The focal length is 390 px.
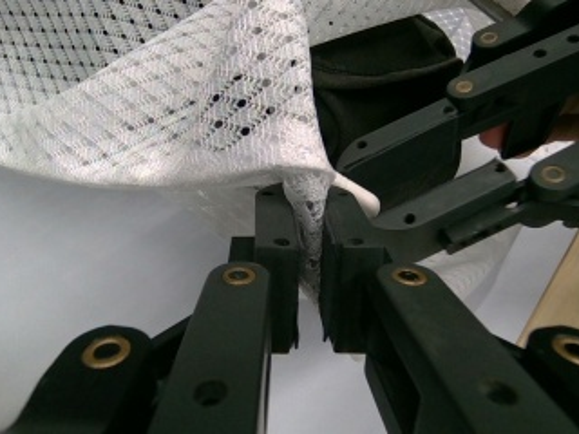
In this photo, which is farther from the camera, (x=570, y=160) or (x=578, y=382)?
(x=570, y=160)

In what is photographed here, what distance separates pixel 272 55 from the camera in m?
0.11

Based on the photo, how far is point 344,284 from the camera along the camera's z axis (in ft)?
0.27

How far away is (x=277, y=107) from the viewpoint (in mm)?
104

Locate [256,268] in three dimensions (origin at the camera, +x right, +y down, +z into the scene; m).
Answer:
(-0.006, 0.010, 0.074)

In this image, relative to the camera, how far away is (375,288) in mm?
73

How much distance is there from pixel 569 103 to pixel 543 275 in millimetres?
132

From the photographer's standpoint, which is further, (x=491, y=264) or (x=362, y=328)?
(x=491, y=264)

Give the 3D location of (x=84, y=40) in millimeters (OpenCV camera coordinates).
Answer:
(-96, -82, 178)

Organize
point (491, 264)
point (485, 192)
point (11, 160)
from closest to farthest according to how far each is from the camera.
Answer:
1. point (485, 192)
2. point (11, 160)
3. point (491, 264)

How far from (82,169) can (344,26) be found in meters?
0.12

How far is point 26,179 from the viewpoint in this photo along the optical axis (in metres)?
0.19

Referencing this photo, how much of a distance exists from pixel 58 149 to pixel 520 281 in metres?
0.25

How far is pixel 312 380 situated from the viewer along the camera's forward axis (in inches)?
6.62

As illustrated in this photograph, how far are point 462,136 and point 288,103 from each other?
0.229ft

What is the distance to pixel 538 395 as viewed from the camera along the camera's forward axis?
0.05 metres

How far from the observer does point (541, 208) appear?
0.374ft
